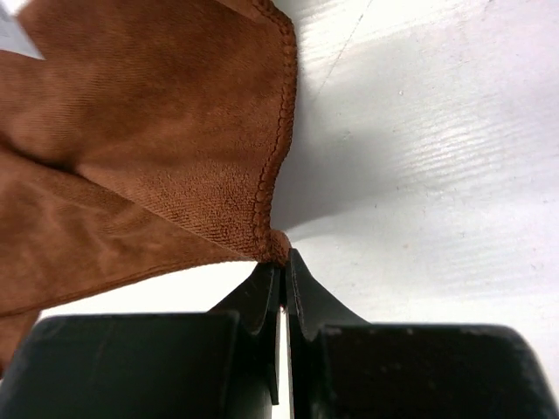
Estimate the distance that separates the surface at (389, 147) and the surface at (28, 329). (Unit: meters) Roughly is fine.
Around 0.31 metres.
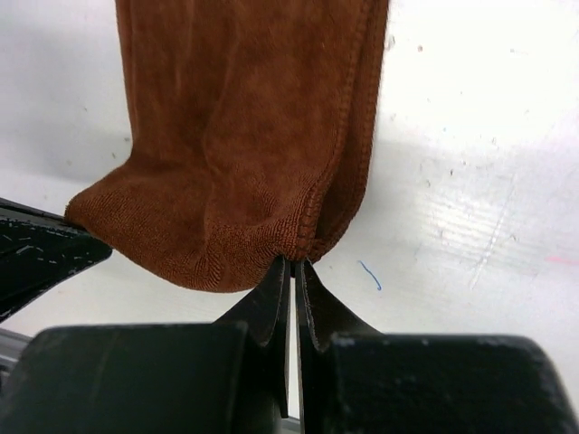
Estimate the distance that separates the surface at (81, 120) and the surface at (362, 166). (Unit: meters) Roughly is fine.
Around 0.19 metres.
